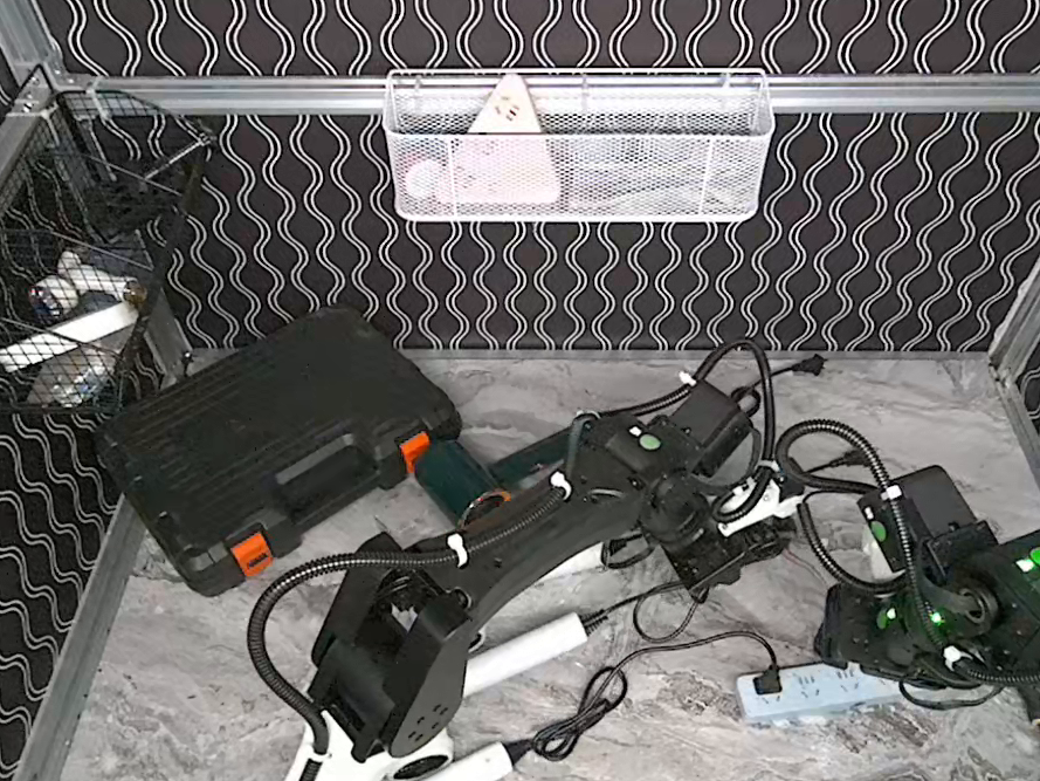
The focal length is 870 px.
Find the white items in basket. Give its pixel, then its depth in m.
(90, 314), 0.779 m
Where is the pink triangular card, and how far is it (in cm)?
(505, 150), 93.3 cm
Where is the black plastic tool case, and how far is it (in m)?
(229, 460), 1.029 m
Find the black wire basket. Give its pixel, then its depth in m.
(42, 299), 0.852 m
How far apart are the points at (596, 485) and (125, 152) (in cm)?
75.2
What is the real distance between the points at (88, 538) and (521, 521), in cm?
69.7
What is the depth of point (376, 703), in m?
0.561
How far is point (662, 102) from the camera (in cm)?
93.5
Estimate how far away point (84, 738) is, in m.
0.895
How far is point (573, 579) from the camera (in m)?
1.002
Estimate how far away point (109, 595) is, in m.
1.035
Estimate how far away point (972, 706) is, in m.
0.600
